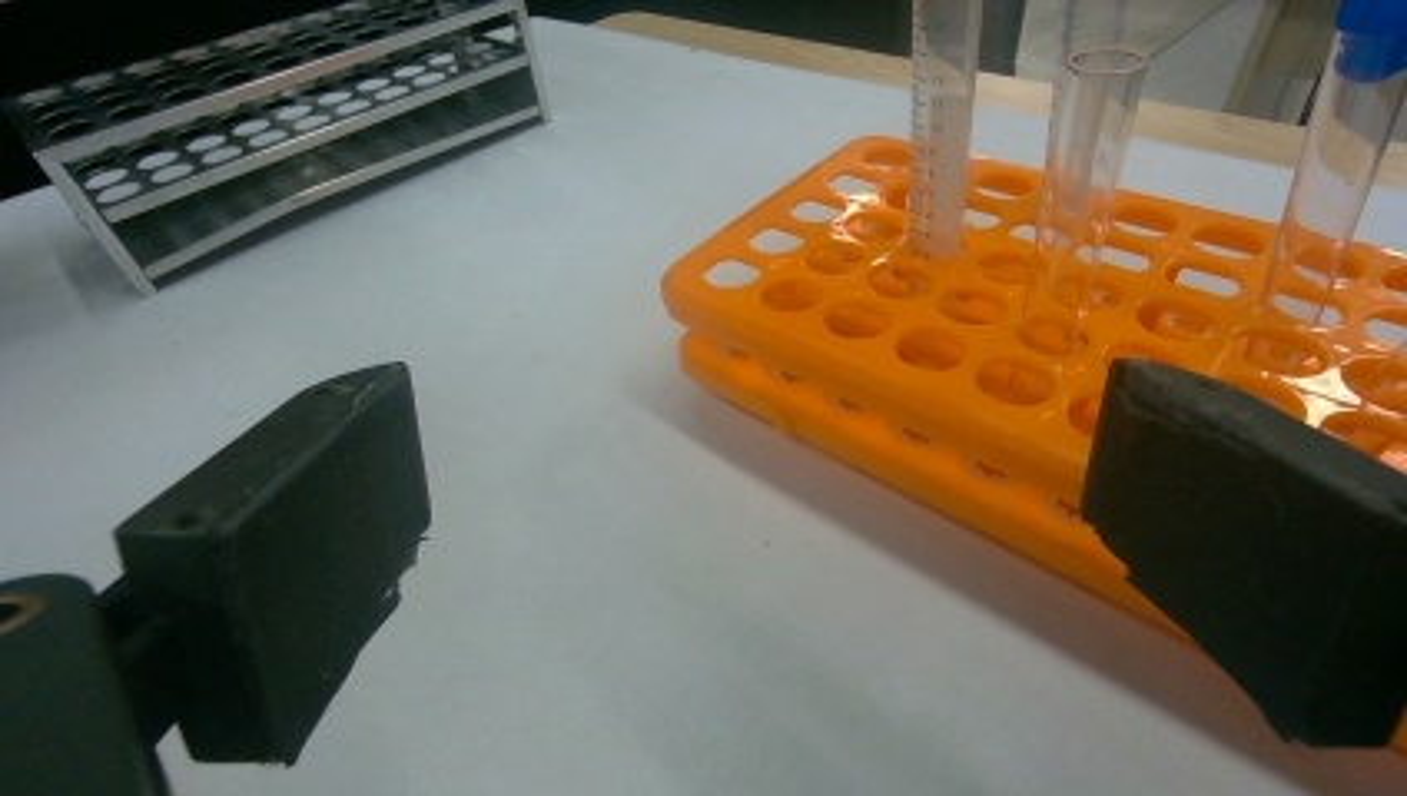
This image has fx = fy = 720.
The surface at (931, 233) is 0.056 meters above the table.
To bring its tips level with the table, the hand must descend 0.090 meters.
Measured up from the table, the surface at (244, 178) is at 0.030 meters.
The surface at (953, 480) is 0.024 meters above the table.
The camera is 0.171 meters above the table.
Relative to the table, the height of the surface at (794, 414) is 0.022 meters.
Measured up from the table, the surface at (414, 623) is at 0.000 meters.
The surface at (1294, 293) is 0.054 meters above the table.
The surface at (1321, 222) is 0.074 meters above the table.
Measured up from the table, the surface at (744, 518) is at 0.000 meters.
